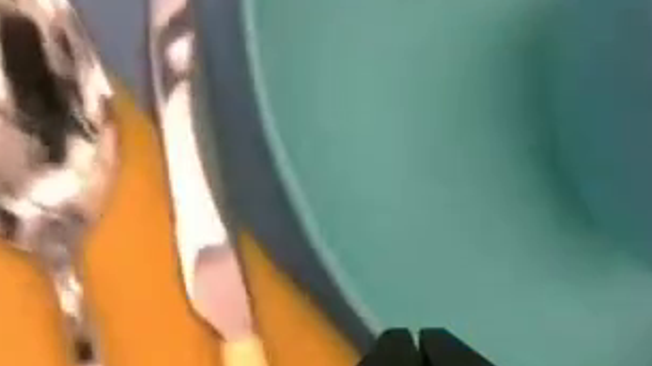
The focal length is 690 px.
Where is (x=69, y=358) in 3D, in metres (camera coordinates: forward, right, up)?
(0.152, -0.057, -0.039)

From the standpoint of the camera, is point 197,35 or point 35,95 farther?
point 197,35

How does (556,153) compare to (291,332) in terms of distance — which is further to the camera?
(556,153)

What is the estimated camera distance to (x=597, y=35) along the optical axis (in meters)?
0.17

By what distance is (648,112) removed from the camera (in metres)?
0.15

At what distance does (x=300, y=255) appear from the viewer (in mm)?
188

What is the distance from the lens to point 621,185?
0.17 m

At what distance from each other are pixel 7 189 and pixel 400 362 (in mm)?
103

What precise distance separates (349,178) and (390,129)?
0.068 feet

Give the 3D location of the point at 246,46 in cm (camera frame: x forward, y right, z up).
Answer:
(15.9, -1.8, 3.1)

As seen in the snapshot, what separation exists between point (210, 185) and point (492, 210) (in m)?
0.09

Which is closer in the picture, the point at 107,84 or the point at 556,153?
the point at 107,84

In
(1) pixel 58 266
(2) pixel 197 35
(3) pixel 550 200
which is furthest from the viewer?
(3) pixel 550 200

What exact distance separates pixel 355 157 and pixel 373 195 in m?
0.01

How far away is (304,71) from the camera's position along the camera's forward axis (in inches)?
7.84

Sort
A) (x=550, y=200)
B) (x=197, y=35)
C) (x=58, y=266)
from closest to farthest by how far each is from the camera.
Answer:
(x=58, y=266) < (x=197, y=35) < (x=550, y=200)

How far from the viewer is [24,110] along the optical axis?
0.508 feet

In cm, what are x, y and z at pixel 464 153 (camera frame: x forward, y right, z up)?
(21.4, 4.3, 0.9)

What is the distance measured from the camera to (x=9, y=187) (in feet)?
0.50

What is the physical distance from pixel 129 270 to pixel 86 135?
3.2 centimetres

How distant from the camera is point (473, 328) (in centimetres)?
20.4

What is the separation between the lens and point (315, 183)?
193mm

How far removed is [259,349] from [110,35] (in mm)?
88
